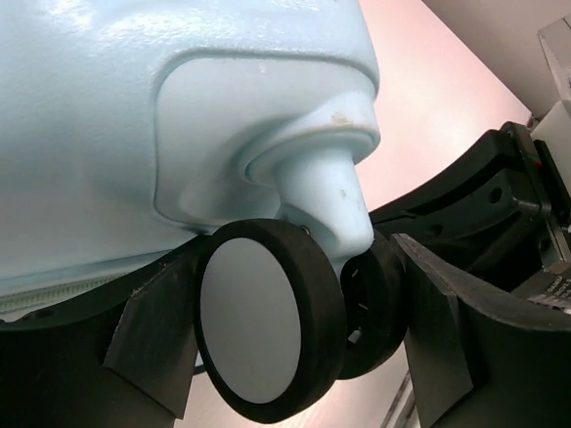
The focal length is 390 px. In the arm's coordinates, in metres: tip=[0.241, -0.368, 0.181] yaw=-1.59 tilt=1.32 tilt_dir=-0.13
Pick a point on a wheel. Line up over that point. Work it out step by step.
Wheel: pixel (270, 308)
Where the gripper would land: (295, 239)
Gap right in the picture ≈ -0.020 m
Gap up in the picture ≈ -0.031 m
Picture right, in the arm's axes = (cos(yaw), sin(yaw)) = (cos(-1.59), sin(-1.59)) = (-0.019, -1.000)
Picture up, in the arm's axes = (-sin(yaw), cos(yaw)) = (1.000, -0.019)
Move = gap right × picture right + gap up × picture up = -0.020 × (-0.019, -1.000) + (-0.031) × (1.000, -0.019) = (-0.031, 0.021) m
New position = tip + move = (0.241, -0.368) + (-0.031, 0.021) = (0.210, -0.347) m
Distance to move = √((-0.031)² + 0.021²) = 0.037 m
Lined up to begin with (within 0.02 m)? 0.037 ≥ 0.02, so no
